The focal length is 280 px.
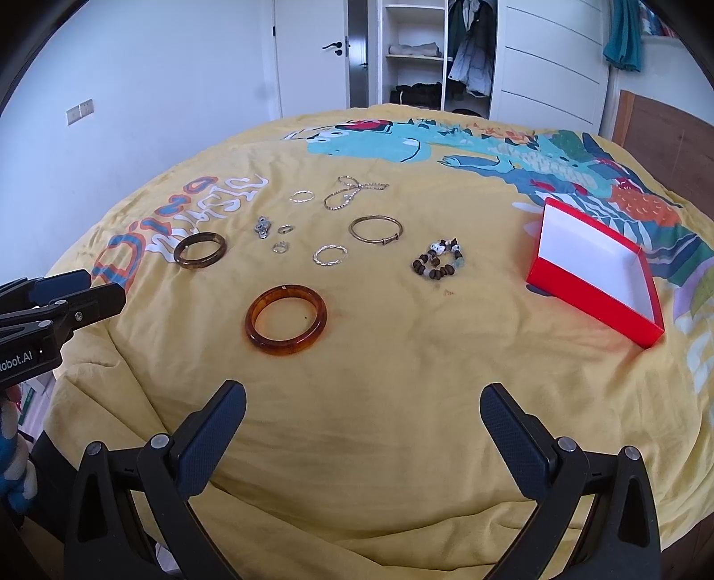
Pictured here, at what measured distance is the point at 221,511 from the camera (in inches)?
4.92

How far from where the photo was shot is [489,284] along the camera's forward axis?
27.2 centimetres

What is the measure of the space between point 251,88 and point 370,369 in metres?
2.564

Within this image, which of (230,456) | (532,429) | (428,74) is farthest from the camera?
(428,74)

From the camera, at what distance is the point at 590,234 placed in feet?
1.055

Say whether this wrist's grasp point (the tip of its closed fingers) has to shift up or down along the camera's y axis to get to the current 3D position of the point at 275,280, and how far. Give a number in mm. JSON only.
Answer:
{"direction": "up", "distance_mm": 62}

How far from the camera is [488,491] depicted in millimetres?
142

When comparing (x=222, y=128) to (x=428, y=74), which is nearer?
(x=428, y=74)

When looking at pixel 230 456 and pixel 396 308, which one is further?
pixel 396 308

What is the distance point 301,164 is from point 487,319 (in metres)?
0.492

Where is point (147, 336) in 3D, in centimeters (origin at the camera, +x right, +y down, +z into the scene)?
(-22.6, 3.3, 22.2)

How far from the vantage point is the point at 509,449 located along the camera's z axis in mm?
73

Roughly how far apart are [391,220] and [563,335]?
10.24 inches

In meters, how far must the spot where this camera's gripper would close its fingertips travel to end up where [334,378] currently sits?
0.082

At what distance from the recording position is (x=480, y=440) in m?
0.167

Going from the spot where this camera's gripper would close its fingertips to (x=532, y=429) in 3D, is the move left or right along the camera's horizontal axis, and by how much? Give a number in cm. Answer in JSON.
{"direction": "right", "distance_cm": 5.0}

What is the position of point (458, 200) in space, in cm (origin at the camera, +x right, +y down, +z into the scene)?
(15.1, -16.5, 40.0)

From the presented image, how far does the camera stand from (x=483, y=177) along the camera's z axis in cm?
46.6

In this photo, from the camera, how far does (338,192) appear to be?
1.384 feet

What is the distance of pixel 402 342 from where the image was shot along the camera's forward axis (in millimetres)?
227

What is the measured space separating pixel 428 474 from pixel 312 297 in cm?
18.2

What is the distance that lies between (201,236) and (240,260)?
9.7 centimetres

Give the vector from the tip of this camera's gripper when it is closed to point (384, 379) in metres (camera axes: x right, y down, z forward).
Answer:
(0.015, 0.021, 0.074)

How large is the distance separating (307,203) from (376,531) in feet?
1.380

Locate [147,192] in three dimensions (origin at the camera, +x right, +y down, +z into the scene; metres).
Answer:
(-0.611, -0.316, 0.549)

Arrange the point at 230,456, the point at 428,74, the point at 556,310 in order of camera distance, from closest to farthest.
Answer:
1. the point at 230,456
2. the point at 556,310
3. the point at 428,74

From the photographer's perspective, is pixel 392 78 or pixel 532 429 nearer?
pixel 532 429
